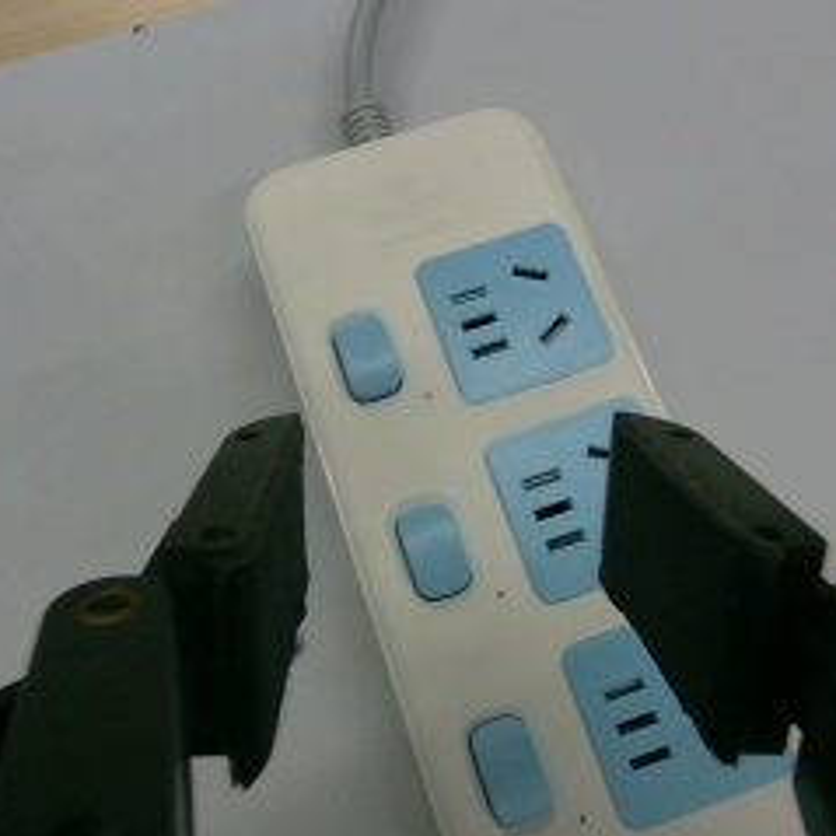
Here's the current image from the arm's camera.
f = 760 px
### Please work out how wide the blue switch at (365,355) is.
The estimated width of the blue switch at (365,355) is 1.2 centimeters.

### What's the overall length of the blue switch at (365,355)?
The physical length of the blue switch at (365,355) comes to roughly 1.9 centimeters.

